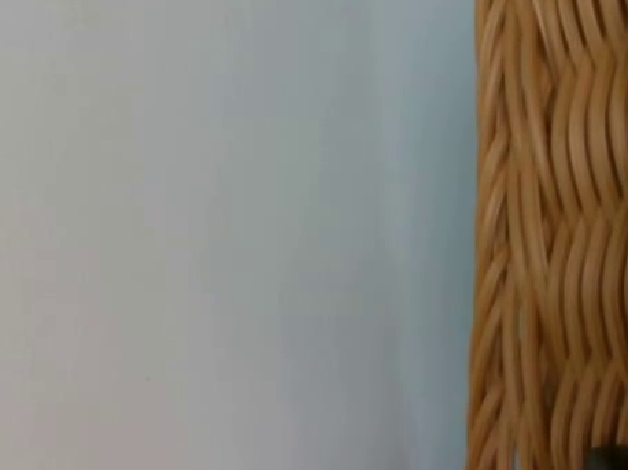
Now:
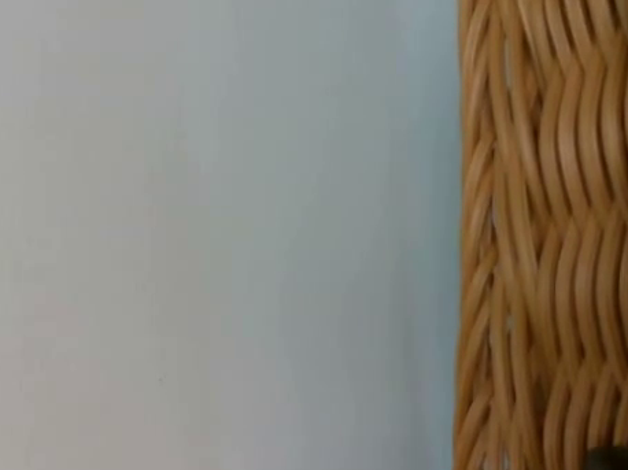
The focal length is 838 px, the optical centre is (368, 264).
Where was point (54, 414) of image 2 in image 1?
[40, 411]
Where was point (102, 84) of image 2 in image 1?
[89, 78]
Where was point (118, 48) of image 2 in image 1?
[106, 43]
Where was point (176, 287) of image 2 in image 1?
[164, 283]
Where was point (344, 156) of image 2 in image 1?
[334, 153]
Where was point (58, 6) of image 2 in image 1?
out of view
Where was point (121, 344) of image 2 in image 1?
[108, 341]
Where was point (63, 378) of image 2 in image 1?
[50, 375]
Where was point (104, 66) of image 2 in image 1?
[92, 60]
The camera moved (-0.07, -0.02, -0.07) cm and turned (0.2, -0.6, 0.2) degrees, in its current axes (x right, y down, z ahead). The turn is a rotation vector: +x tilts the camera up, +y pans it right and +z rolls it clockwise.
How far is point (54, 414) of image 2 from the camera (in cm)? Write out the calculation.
Same point in image 1: (40, 411)
Lens distortion: small
Corrected for the turn = (40, 411) rotated by (-0.2, 0.6, -0.2) degrees = (50, 415)
Parallax in x = 50 - 54 = -4 px, too small to triangulate
Depth by eye ≈ 23.4 cm
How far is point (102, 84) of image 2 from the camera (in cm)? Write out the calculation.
Same point in image 1: (89, 78)
Lens distortion: small
Corrected for the turn = (89, 78) rotated by (-0.2, 0.6, -0.2) degrees = (98, 83)
Parallax in x = 98 - 102 = -4 px, too small to triangulate
Depth by eye ≈ 26.0 cm
